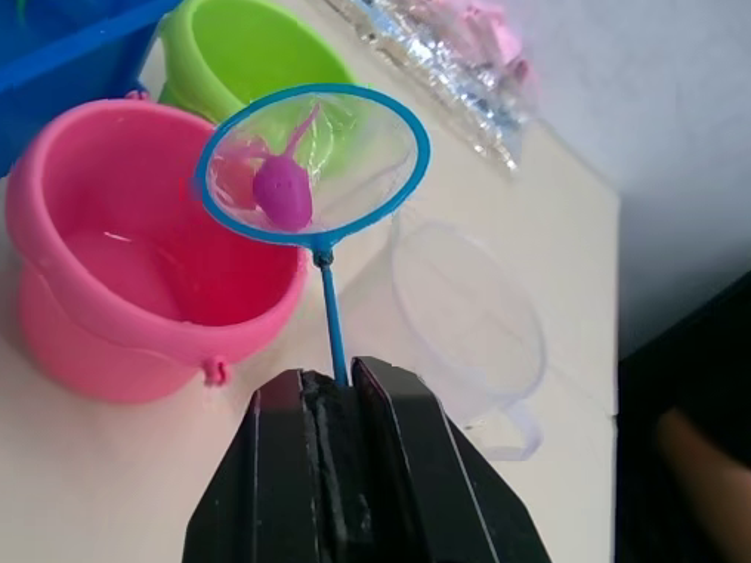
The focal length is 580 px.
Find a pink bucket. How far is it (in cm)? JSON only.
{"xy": [181, 294], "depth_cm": 28.6}
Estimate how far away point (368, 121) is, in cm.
18.6
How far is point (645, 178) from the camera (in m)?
0.728
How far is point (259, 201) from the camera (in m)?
0.191
